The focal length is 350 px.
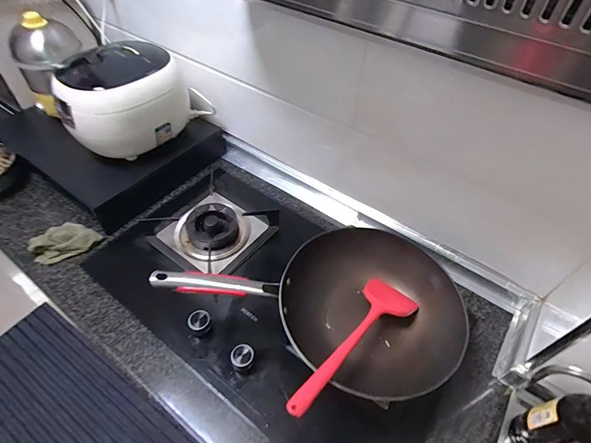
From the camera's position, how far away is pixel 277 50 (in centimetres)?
88.1

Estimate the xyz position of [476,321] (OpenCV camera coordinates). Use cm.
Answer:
(38.0, 21.0, 74.3)

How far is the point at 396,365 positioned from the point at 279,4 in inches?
31.45

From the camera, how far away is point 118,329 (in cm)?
69.5

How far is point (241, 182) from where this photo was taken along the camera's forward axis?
1031mm

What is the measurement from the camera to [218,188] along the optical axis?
1.024 meters

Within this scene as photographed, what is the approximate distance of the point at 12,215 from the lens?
847 mm

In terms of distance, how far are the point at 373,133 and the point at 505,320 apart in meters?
0.545

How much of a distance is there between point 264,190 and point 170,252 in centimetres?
29.7

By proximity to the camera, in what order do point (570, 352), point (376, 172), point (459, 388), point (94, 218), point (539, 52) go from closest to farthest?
point (570, 352) → point (459, 388) → point (539, 52) → point (94, 218) → point (376, 172)

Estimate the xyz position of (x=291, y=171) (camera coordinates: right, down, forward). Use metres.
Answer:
(-0.011, -0.145, 1.021)

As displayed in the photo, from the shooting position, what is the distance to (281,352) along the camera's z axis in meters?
0.737

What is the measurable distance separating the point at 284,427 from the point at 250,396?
7.7 cm

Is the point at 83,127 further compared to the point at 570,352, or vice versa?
the point at 83,127

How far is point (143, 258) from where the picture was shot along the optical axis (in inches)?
31.25

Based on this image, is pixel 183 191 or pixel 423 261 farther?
pixel 183 191

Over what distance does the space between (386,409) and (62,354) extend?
152.5cm

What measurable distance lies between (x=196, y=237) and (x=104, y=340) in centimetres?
27.1

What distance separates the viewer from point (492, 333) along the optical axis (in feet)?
2.387

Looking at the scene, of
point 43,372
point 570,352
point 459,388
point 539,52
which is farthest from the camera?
point 43,372

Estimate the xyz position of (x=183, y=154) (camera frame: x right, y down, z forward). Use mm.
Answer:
(-288, -173, 912)

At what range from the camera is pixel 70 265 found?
0.782 metres
